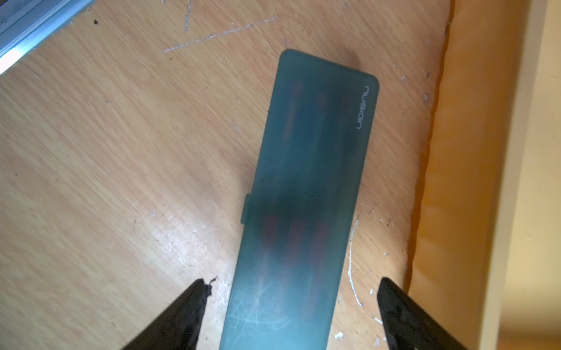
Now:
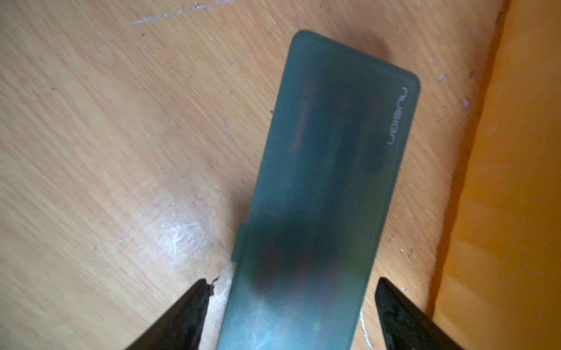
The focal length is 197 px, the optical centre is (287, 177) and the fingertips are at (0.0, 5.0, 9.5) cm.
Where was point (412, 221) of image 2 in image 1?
[388, 195]
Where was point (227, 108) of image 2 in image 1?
[234, 110]
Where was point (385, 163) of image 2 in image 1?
[356, 145]
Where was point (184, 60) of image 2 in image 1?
[201, 76]
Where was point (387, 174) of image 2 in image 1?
[358, 153]
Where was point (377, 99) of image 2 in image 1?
[347, 96]
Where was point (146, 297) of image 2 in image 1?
[173, 261]
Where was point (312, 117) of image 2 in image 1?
[298, 111]
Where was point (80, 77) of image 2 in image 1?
[125, 92]
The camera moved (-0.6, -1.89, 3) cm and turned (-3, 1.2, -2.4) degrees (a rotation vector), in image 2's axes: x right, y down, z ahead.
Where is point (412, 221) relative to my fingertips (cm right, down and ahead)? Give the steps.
Same point in image 1: (388, 195)
Lens distortion: small
Without the rotation = (388, 195) rotated by (3, -1.2, 2.4) degrees = (382, 189)
Parallax in y = 189 - 221 = -32 px
Pixels from centre = 189 - 177 = 12 px
Depth = (focal length × move down - pixels from centre × move ahead) / parallax = (197 × (-1.89) - 12 × 3) / (-32) = (-372.33 - 36) / (-32) = -408.33 / (-32) = 12.8 cm
Right of the camera ≈ 8.1 cm
Down from the camera ≈ 2.7 cm
Offset = (right, down, depth) - fingertips = (8.1, 2.7, 12.8) - (0.0, 5.0, 9.5) = (8.1, -2.3, 3.3) cm
Would the fingertips close on that exact spot? no
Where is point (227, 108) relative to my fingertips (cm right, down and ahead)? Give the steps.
Same point in image 1: (234, 110)
Lens distortion: small
Without the rotation = (234, 110) rotated by (3, -1.2, 2.4) degrees = (232, 96)
Parallax in y = 96 - 108 = -12 px
Pixels from centre = 96 - 177 = -81 px
Depth = (focal length × move down - pixels from centre × move ahead) / parallax = (197 × (-1.89) - (-81) × 3) / (-12) = (-372.33 - (-243)) / (-12) = -129.33 / (-12) = 10.8 cm
Right of the camera ≈ -3.3 cm
Down from the camera ≈ -3.6 cm
Offset = (right, down, depth) - fingertips = (-3.3, -3.6, 10.8) - (0.0, 5.0, 9.5) = (-3.3, -8.6, 1.3) cm
Would the fingertips close on that exact spot? no
